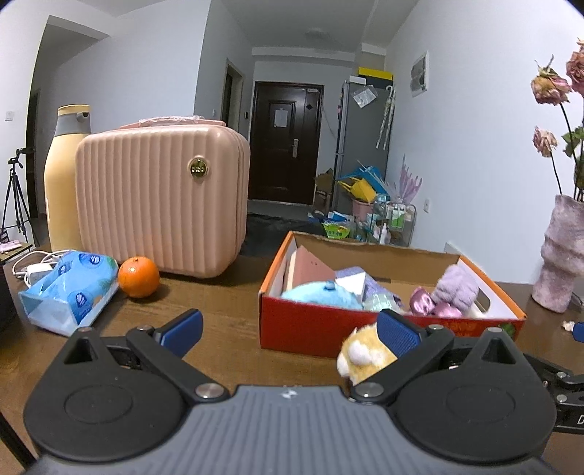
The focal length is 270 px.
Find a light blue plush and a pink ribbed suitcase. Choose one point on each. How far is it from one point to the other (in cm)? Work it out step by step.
Light blue plush: pixel (329, 294), depth ≈ 25.9 cm
Pink ribbed suitcase: pixel (163, 185), depth ≈ 35.4 cm
Gap across the image ≈ 25.6 cm
Depth gap = 35.4 - 25.9 = 9.5 cm
Distance = √(gap across the image² + depth gap²) = √(25.6² + 9.5²) = 27.3 cm
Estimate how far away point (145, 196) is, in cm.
36.1
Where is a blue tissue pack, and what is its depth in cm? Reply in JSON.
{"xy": [69, 297], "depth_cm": 22.7}
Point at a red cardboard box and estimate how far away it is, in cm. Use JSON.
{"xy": [307, 329], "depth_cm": 26.5}
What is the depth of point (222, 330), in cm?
30.8
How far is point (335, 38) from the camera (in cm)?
305.0
